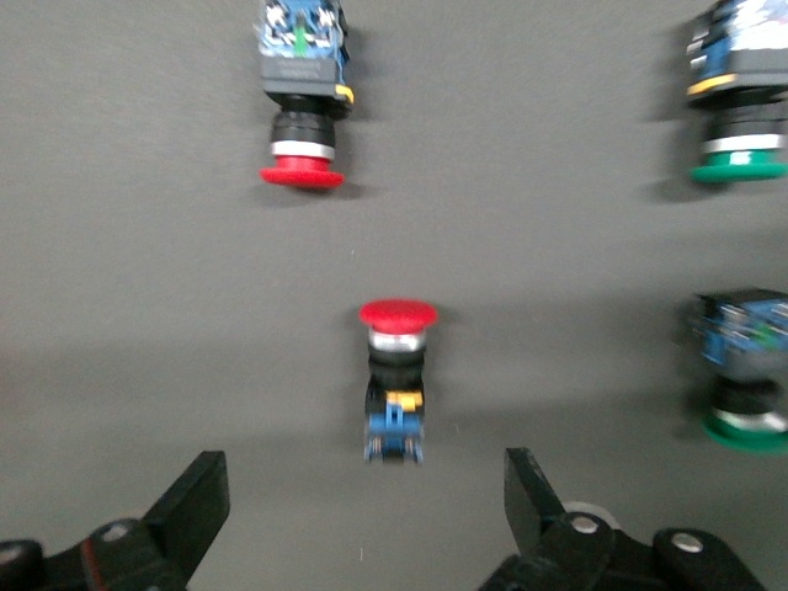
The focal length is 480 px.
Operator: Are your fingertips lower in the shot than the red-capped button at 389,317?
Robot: yes
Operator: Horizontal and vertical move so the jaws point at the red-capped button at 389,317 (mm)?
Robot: right 6 / up 49
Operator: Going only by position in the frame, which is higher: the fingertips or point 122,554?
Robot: the fingertips
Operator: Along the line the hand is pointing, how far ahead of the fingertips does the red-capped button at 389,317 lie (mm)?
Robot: 66
